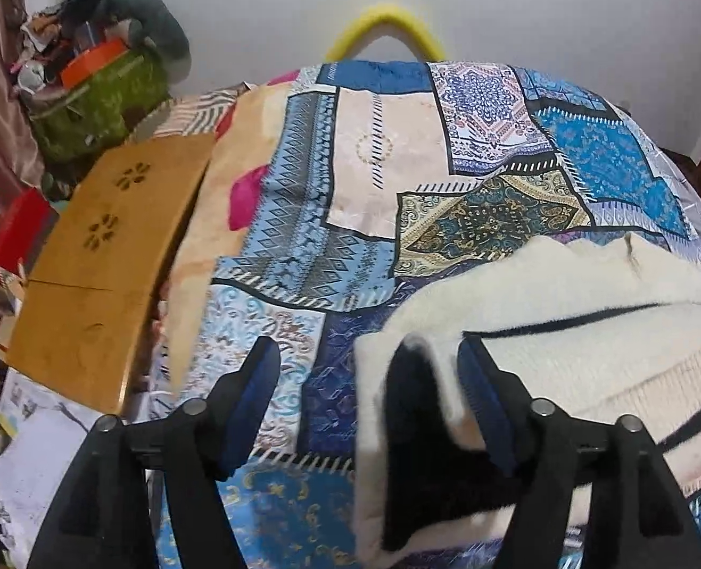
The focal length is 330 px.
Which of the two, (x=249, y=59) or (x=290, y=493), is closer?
(x=290, y=493)

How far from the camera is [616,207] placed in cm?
28.7

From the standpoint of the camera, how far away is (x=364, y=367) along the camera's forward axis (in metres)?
0.218

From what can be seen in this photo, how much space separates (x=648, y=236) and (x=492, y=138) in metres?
0.276

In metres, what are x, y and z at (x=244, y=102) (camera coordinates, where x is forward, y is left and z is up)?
(0.506, 0.198, 0.325)

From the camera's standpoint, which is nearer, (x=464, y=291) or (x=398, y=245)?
(x=464, y=291)

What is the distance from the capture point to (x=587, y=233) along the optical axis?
0.920 ft

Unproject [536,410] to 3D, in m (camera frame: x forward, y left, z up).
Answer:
(0.071, -0.048, -0.034)

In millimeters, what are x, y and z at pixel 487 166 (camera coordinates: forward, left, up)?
(417, -196, 167)

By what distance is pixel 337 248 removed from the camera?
37.1cm

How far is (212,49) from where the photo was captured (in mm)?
1034

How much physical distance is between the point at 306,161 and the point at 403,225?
160 mm

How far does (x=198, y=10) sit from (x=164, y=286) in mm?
1250

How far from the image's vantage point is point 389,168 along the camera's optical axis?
43.9cm

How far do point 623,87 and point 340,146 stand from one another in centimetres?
166.2

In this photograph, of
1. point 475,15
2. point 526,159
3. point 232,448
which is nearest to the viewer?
point 232,448

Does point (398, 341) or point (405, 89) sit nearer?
point (398, 341)

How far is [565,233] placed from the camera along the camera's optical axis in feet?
0.951

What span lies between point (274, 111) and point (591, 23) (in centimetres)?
145.0

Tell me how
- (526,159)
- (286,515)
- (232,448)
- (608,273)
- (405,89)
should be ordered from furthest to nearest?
(405,89) → (526,159) → (608,273) → (286,515) → (232,448)

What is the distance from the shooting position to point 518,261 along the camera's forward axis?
0.247 metres

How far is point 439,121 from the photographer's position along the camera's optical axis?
44.8 centimetres

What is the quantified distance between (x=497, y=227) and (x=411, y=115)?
9.64 inches
